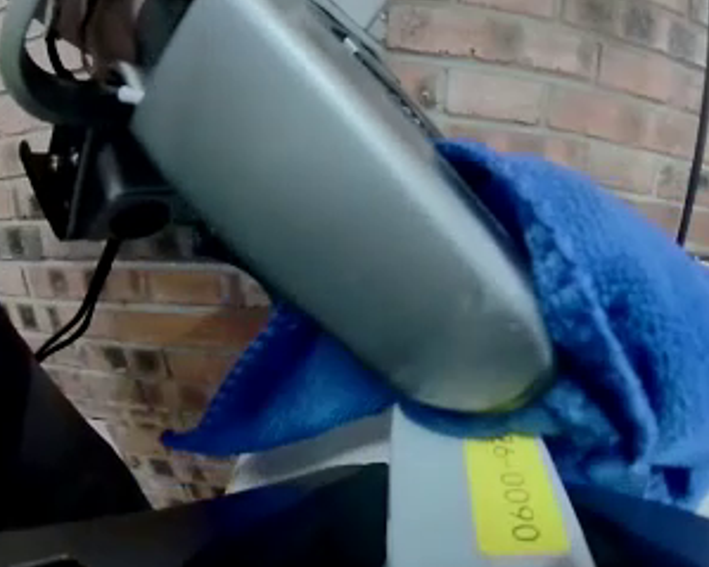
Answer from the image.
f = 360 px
how far away is the point at (x=179, y=399) from the blue cloth near (x=636, y=304)
No need to be exact.
63 cm
how far away is the point at (x=658, y=103) from the point at (x=186, y=247)
No need to be exact.
61 cm
how far away is the point at (x=572, y=8) from the point at (x=326, y=181)
No need to be exact.
44 cm
how far away is the point at (x=231, y=333) from the point at (x=143, y=195)
No need to be exact.
40 cm
Estimate the distance between the camera and the blue cloth near (x=636, y=304). No need to be exact.
4 cm
